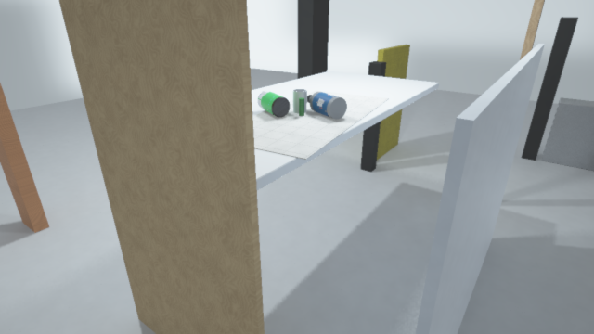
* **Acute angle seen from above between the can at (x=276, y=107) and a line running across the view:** 62 deg
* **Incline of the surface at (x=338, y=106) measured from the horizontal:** 90 deg
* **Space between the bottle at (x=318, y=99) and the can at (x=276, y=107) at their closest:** 7.2cm
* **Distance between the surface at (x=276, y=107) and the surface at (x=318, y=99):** 13.9cm
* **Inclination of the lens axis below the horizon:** 24 deg
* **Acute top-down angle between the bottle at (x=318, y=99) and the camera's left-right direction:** 57 deg
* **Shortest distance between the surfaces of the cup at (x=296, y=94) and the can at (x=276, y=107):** 2.9cm
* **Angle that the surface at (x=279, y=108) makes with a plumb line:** 0 deg
